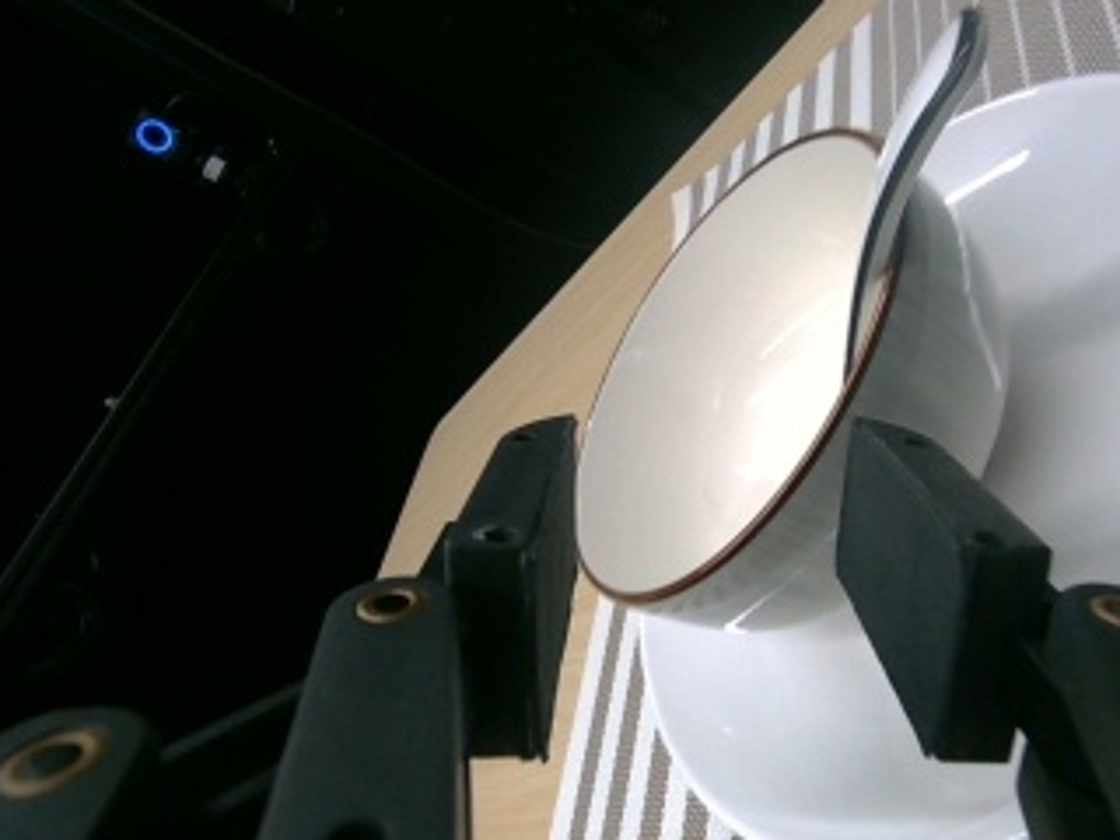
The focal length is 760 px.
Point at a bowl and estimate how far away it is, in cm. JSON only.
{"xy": [733, 397], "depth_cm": 21.7}
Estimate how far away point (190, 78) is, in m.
1.359
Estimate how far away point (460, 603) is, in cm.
7.3
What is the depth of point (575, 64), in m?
1.563
